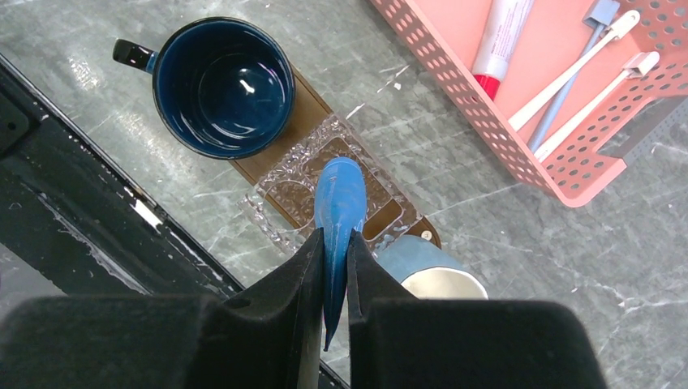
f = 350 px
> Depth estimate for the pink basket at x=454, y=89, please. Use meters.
0.326 m
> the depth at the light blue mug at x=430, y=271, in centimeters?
24.2 cm
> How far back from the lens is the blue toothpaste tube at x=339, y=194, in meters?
0.161 m
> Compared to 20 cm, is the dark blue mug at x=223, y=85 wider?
no
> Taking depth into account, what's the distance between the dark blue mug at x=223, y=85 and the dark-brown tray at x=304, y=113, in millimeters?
72 mm
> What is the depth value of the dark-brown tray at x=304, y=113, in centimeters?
31.7 cm
